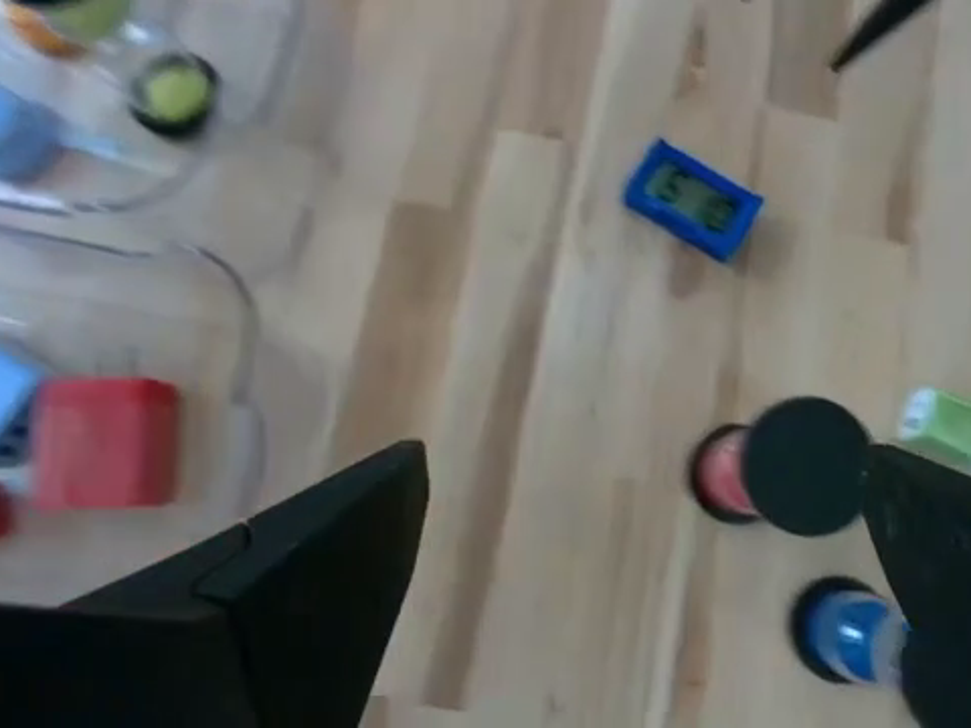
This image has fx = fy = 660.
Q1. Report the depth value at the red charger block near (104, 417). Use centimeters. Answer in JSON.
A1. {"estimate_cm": 27.5}

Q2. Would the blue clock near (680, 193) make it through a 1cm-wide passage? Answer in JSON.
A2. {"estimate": false}

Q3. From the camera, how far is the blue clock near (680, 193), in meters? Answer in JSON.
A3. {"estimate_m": 0.326}

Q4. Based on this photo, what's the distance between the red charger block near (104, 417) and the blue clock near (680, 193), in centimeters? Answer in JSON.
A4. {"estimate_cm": 27.9}

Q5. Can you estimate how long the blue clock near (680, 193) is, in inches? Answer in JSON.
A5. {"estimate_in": 2.4}

